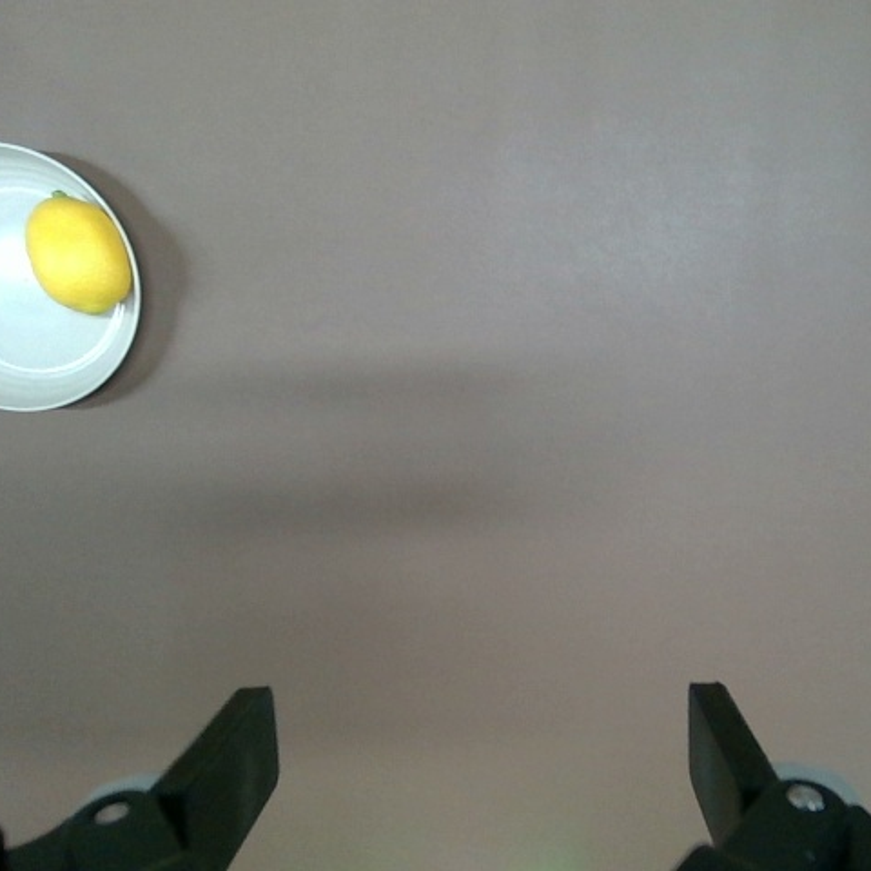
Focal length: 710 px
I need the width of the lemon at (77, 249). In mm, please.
66 millimeters
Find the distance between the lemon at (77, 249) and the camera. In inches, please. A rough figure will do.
20 inches
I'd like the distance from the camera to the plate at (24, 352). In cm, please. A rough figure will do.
56 centimeters
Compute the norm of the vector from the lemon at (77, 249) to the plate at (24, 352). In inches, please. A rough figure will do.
5 inches
